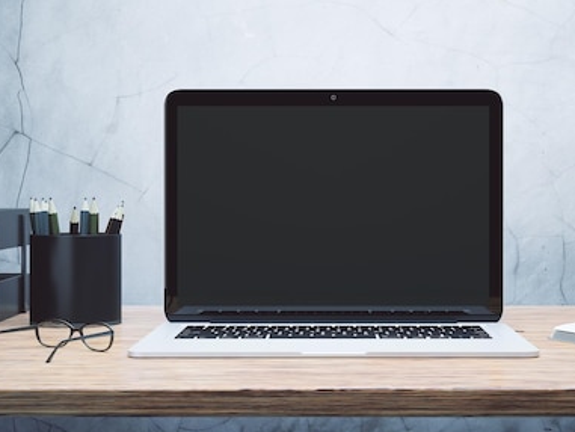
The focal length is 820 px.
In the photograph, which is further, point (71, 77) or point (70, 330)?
point (71, 77)

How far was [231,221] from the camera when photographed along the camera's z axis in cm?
120

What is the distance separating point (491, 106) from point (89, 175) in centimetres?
69

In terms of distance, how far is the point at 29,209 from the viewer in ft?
4.26

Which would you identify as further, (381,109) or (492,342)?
(381,109)

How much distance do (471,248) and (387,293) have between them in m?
0.14

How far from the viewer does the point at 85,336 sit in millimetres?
1089

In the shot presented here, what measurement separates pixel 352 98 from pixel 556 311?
0.48 metres

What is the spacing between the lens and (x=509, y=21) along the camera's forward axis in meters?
1.37

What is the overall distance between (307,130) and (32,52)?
1.79 feet

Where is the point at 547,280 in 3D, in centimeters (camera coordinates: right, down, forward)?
(45, 11, 140)

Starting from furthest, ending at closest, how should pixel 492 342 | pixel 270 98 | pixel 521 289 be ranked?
1. pixel 521 289
2. pixel 270 98
3. pixel 492 342

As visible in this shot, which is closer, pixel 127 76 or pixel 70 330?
pixel 70 330

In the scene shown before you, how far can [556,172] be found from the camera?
4.55 feet

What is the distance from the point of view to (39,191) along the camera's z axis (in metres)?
1.45

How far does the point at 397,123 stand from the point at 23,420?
831 millimetres

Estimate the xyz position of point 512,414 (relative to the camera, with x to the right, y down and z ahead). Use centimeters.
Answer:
(22, 19, 78)

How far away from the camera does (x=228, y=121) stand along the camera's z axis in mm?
1192

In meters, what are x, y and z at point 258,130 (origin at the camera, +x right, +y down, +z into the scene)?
(-0.04, -0.12, 1.19)

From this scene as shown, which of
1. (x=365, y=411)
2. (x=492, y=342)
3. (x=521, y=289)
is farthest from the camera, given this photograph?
(x=521, y=289)

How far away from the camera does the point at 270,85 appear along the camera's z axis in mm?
1399

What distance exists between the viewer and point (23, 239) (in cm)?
133

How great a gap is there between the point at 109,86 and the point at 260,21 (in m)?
0.28
